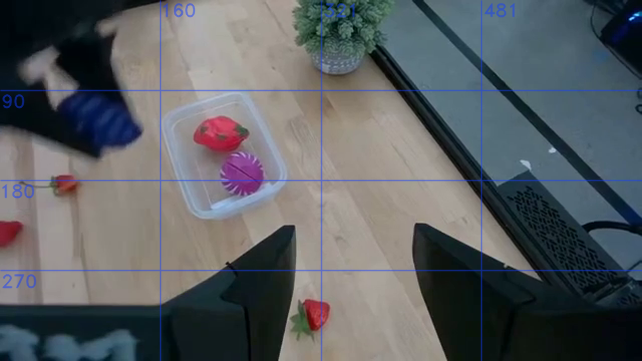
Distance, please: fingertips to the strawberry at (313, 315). Approx. 26.0 cm.
